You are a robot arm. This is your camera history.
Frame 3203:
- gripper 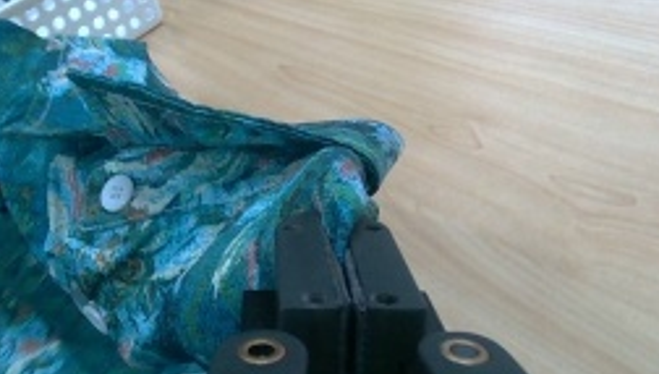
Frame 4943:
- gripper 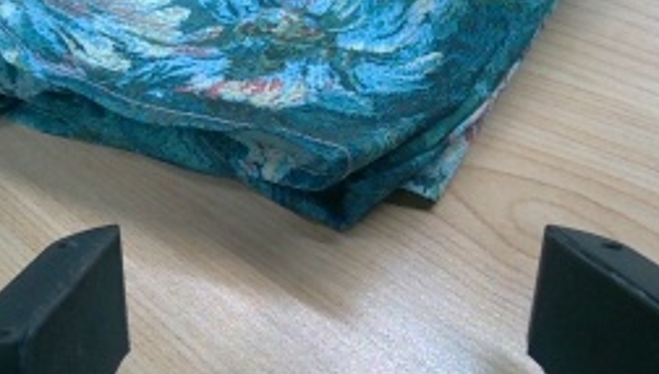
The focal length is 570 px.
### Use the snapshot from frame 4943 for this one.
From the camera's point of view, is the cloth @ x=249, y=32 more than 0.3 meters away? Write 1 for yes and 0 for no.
0

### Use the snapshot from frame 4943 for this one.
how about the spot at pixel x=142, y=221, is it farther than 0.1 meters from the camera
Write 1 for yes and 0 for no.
1

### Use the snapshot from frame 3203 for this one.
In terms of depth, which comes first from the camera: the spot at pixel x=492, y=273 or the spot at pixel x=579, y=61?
That's the spot at pixel x=492, y=273.

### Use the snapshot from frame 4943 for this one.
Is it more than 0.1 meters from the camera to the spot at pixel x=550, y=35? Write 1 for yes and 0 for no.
1

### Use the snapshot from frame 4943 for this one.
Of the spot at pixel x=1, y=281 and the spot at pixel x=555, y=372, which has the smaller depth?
It looks like the spot at pixel x=555, y=372 is nearer.

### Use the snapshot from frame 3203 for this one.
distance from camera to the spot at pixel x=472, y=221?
Depth: 0.263 meters.

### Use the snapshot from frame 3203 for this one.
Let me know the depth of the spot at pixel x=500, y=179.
Roughly 0.279 meters.

